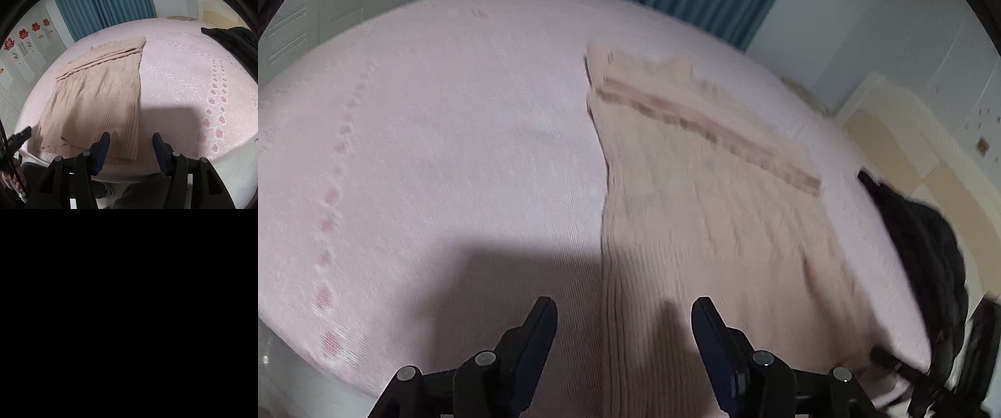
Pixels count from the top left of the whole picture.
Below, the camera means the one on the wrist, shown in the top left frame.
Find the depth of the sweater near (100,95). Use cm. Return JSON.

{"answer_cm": 19.1}

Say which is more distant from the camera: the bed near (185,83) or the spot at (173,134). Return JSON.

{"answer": "bed near (185,83)"}

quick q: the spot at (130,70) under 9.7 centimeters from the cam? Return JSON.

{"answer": false}

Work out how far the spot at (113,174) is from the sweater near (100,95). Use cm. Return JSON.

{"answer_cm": 14.5}

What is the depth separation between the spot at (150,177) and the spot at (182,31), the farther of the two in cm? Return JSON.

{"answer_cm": 28.0}

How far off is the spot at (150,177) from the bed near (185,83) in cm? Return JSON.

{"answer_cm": 16.9}

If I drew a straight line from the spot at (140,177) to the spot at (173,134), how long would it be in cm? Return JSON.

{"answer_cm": 7.0}

